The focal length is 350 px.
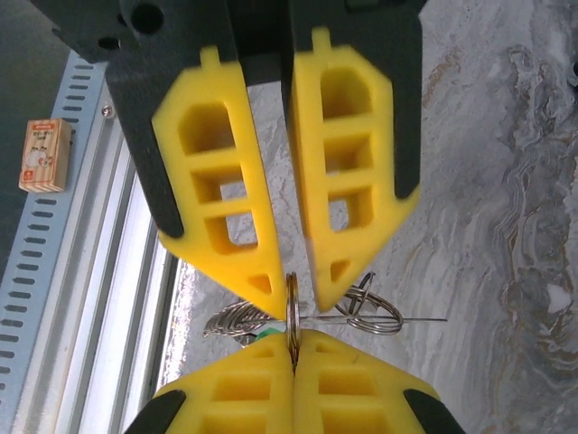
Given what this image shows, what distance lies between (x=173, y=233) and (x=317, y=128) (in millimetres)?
39

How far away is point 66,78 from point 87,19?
0.308 metres

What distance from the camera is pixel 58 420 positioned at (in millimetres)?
251

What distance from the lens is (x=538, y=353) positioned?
10.05 inches

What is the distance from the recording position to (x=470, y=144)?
0.975 ft

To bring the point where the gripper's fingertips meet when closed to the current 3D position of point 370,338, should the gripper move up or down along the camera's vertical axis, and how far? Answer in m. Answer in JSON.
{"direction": "down", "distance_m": 0.054}

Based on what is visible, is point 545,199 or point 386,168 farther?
point 545,199

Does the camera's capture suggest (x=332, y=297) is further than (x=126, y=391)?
No

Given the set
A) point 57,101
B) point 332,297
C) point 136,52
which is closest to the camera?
point 136,52

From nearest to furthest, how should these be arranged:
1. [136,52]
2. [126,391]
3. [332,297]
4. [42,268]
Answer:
1. [136,52]
2. [332,297]
3. [126,391]
4. [42,268]

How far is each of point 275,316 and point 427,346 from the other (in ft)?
0.696

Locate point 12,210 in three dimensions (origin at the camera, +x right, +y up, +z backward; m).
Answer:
(-0.232, 0.006, -0.291)

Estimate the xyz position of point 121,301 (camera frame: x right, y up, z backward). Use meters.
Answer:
(-0.131, -0.065, -0.272)

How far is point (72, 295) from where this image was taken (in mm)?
273

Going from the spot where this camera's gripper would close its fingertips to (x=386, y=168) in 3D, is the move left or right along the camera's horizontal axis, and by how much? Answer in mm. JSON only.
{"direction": "right", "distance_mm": 20}

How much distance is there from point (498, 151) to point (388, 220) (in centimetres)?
26.8

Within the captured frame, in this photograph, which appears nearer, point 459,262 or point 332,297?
point 332,297

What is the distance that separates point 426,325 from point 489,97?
20.6 cm

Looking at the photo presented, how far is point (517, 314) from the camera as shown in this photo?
0.861ft

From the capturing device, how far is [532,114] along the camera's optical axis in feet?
0.993

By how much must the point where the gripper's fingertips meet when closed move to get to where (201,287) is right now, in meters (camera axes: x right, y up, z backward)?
(-0.069, -0.019, -0.179)

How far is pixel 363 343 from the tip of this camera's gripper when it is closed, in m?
0.184

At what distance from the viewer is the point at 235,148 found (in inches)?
2.89

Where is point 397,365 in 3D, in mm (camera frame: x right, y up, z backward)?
(78, -108, -256)

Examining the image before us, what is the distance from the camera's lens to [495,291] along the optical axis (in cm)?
26.7

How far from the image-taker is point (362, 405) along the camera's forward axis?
5.9cm

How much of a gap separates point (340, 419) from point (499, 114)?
324mm
